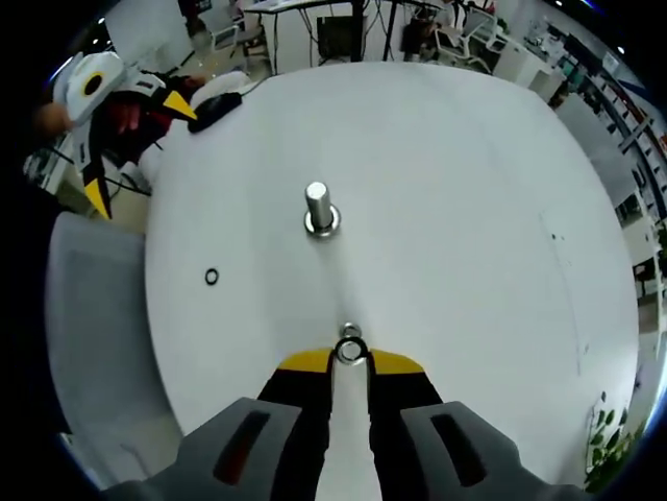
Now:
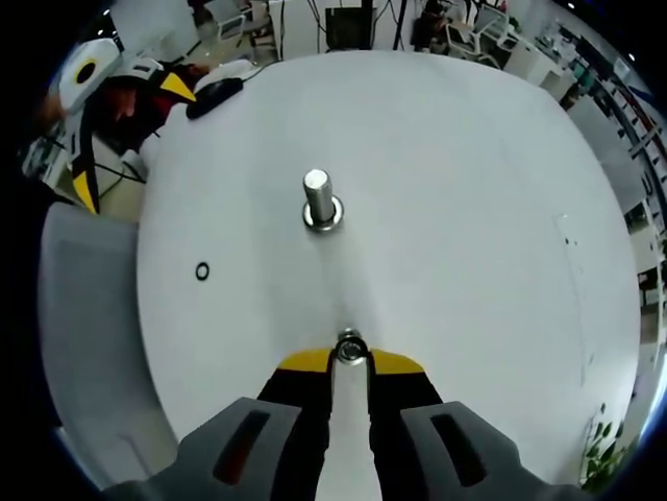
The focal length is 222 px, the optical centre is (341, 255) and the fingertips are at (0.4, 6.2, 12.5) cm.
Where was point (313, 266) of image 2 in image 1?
[313, 270]
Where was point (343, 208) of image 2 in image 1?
[340, 215]
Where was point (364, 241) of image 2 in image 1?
[360, 246]
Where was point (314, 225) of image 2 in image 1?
[314, 232]
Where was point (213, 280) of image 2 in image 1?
[221, 285]
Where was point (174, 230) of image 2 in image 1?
[181, 239]
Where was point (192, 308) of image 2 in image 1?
[199, 313]
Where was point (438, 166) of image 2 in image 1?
[429, 173]
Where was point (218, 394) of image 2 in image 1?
[222, 395]
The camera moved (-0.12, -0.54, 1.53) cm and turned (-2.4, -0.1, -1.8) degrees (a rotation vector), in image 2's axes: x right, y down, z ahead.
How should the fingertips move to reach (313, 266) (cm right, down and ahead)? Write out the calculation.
In image 1: (313, 270)
Lens distortion: small
With the camera's turn undone = (313, 270) rotated by (2.4, 0.1, 1.8) degrees = (313, 260)
Shift in y = 260 - 266 = -6 px, too small to triangulate
Depth by eye: about 19.1 cm
Right of the camera = (x - centre x) * depth / focal length = (313 - 341) * 19.1 / 222 = -2.4 cm
Down from the camera = (y - centre y) * depth / focal length = (266 - 255) * 19.1 / 222 = 0.9 cm
Offset = (right, down, depth) - fingertips = (-2.4, 0.9, 19.1) - (0.4, 6.2, 12.5) = (-2.8, -5.3, 6.6) cm
If I closed now, would that point be between the fingertips? no
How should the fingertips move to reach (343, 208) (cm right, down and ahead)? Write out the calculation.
In image 1: (340, 215)
Lens distortion: small
With the camera's turn undone = (340, 215) rotated by (2.4, 0.1, 1.8) degrees = (342, 205)
Shift in y = 205 - 208 = -3 px, too small to triangulate
Depth by eye: about 18.9 cm
Right of the camera = (x - centre x) * depth / focal length = (343 - 341) * 18.9 / 222 = 0.2 cm
Down from the camera = (y - centre y) * depth / focal length = (208 - 255) * 18.9 / 222 = -4.0 cm
Offset = (right, down, depth) - fingertips = (0.2, -4.0, 18.9) - (0.4, 6.2, 12.5) = (-0.2, -10.2, 6.4) cm
If I closed now, would that point be between the fingertips? no
